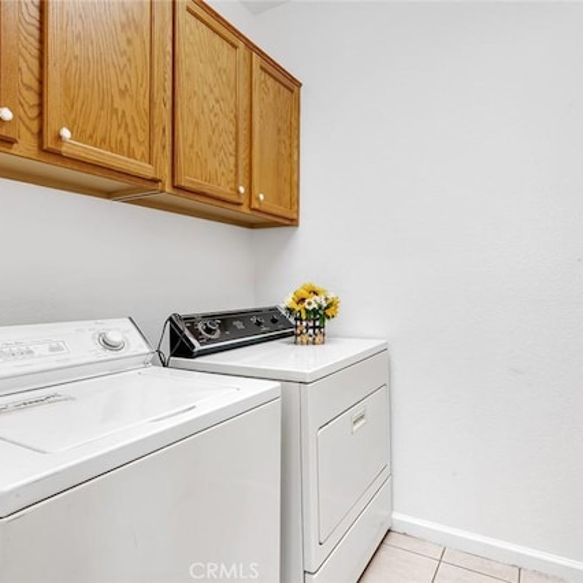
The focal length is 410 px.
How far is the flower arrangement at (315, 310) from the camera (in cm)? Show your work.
Edges: (311, 283), (311, 344)
Real size ≈ 28.3 cm
Size in the image = 344 − 283 = 61 px
Depth = focal length × real size ÷ size in the image = 410 × 28.3 ÷ 61 = 190.2 cm
